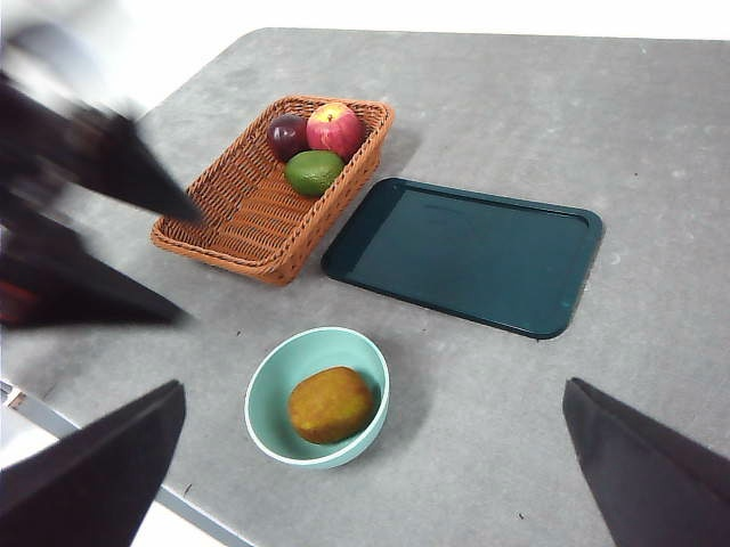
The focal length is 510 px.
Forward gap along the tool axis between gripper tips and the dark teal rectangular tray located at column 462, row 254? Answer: Approx. 15.9 in.
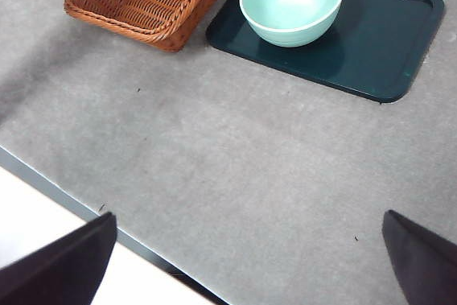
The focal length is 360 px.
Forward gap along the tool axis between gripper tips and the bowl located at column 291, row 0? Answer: Approx. 15.4 in.
